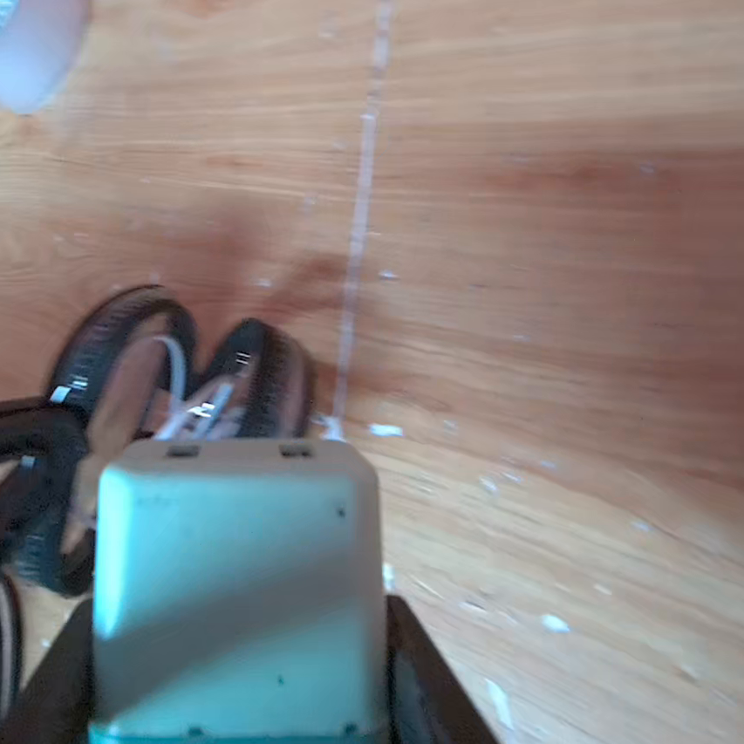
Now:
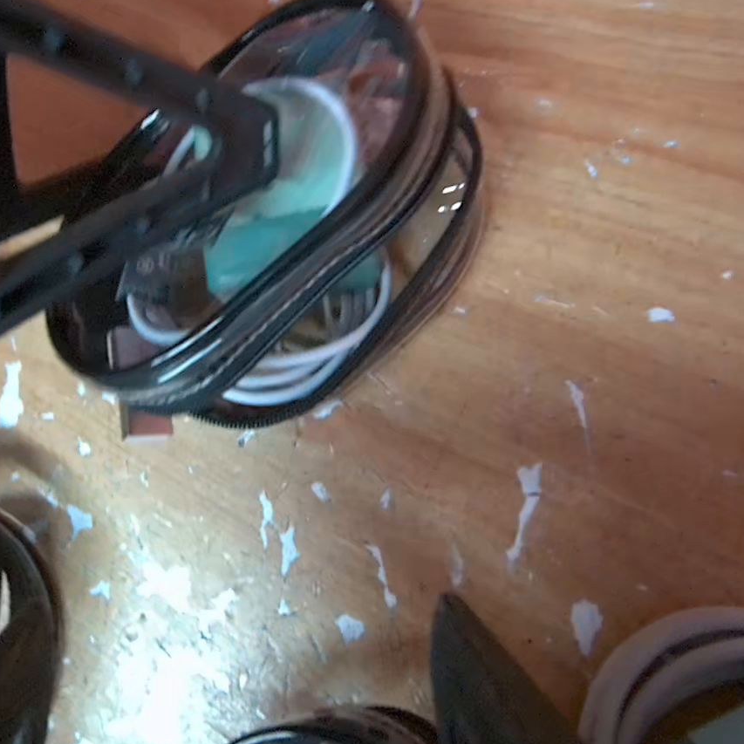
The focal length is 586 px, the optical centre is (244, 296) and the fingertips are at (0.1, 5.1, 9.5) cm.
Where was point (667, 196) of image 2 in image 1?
[550, 513]
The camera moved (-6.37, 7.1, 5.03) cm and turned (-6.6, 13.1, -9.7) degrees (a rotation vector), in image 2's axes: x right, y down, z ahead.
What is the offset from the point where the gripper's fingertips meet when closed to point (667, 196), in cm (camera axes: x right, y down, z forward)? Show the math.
In image 1: (550, 513)
Lens distortion: small
Without the rotation = (550, 513) rotated by (6.6, -13.1, 9.7) degrees = (358, 458)
Shift in x = 358 − 667 = -309 px
Pixels from centre = 358 − 244 = 114 px
Depth = (focal length × move right − pixels from centre × move ahead) ÷ shift = (586 × (-6.37) − 114 × 5.03) ÷ (-309) = (-3732.82 − 573.42) ÷ (-309) = -4306.24 ÷ (-309) = 13.9 cm
Right of the camera ≈ 10.1 cm
Down from the camera ≈ -2.2 cm
From the fingertips = (right, down, depth) − fingertips = (10.1, -2.2, 13.9) − (0.1, 5.1, 9.5) = (10.0, -7.3, 4.4) cm
Between the fingers? no
